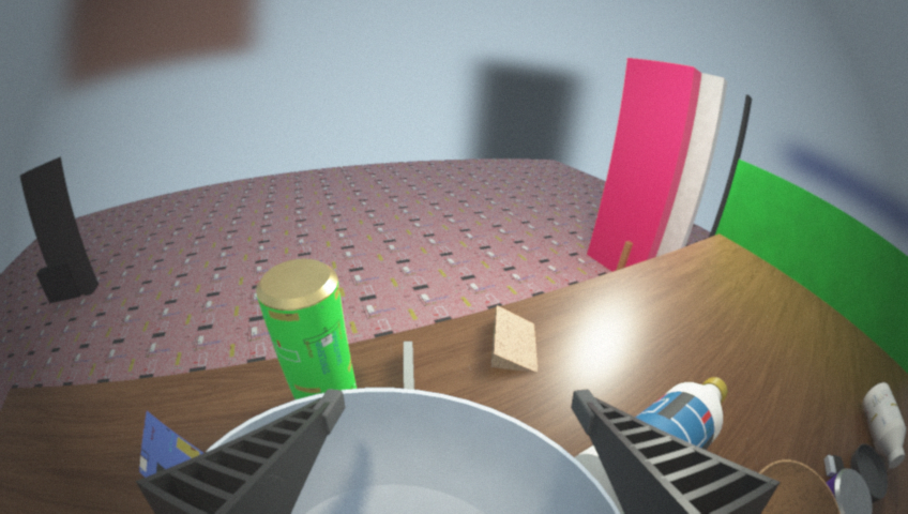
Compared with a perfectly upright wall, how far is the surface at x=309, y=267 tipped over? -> Around 90 degrees.
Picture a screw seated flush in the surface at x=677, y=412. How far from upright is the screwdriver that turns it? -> Around 15 degrees.
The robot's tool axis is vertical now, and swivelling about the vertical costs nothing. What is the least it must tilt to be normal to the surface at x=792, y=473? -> Around 80 degrees.
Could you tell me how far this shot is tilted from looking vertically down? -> Around 61 degrees.
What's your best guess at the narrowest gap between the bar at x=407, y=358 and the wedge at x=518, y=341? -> Around 8cm.
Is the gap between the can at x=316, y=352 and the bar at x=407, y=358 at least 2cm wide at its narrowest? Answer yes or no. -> Yes.
